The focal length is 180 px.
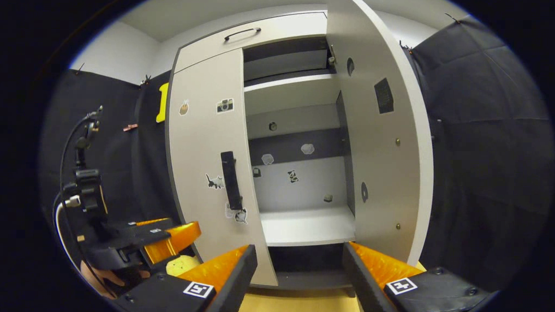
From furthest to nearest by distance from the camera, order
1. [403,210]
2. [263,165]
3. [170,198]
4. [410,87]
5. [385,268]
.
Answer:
1. [170,198]
2. [263,165]
3. [403,210]
4. [410,87]
5. [385,268]

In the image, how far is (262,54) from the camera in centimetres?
43.2

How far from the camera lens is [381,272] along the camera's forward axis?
70mm

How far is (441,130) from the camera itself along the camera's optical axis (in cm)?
57.0

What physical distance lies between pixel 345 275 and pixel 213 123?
0.585m

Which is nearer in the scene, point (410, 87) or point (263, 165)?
point (410, 87)

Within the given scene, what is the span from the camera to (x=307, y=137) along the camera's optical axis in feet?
1.884

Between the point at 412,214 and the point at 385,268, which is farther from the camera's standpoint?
the point at 412,214

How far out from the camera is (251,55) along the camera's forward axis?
43.0cm

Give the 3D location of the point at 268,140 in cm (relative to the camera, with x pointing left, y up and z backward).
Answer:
(3.3, 6.1, -60.3)

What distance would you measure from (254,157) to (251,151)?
0.086ft

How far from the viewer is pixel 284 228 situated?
0.433 m

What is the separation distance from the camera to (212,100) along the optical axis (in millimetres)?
391

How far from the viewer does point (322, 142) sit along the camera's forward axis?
56.5 centimetres

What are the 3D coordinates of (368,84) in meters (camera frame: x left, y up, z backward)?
(-0.105, 0.099, -0.171)

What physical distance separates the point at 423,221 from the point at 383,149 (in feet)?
0.326

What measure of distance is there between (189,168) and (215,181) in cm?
8.9

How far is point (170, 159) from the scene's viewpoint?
0.417 m

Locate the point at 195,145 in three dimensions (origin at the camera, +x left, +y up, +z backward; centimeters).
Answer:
(20.7, 3.1, -40.2)

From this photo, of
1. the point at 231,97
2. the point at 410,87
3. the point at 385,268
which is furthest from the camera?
the point at 231,97

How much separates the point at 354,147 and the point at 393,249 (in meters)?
0.208

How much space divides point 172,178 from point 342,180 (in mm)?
533
